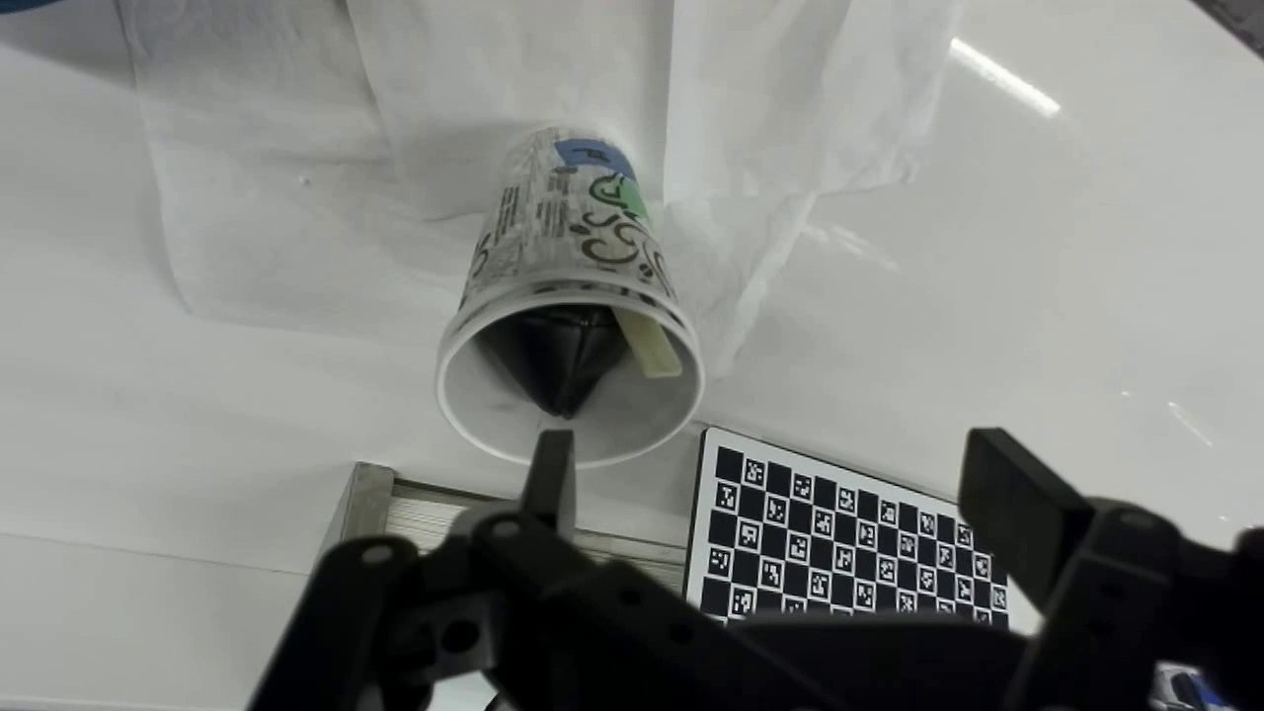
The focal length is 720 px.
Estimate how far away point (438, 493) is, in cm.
49.0
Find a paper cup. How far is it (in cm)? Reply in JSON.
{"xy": [568, 259], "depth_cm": 22.7}
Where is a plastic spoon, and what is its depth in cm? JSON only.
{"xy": [650, 345], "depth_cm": 21.1}
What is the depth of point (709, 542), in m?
0.44
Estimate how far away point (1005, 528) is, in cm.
14.2
